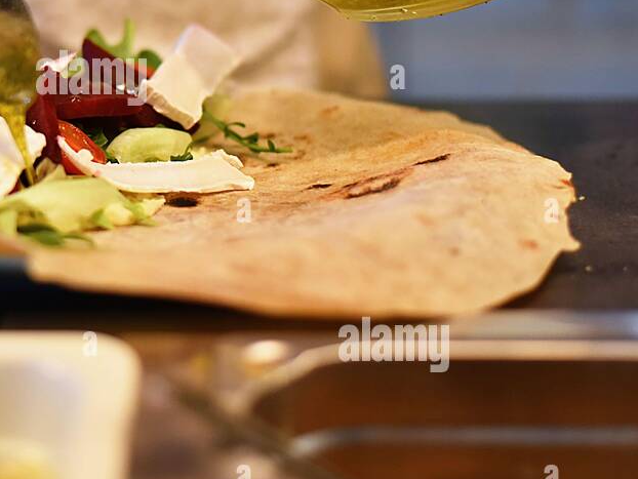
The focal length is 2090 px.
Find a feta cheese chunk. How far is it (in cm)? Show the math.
Pixel: (167, 172)
Endpoints: (64, 155), (252, 178)
Size in the image = sqrt((252 - 64)**2 + (178 - 155)**2) = 189 px
Actual size ~ 7.4 cm
Distance = focal length * actual size / size in the image = 2090 * 7.4 / 189 = 81.8 cm
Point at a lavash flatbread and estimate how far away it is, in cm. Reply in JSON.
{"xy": [256, 243], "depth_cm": 70.7}
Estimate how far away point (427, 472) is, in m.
0.658
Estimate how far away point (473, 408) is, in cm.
66.6
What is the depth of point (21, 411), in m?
0.649
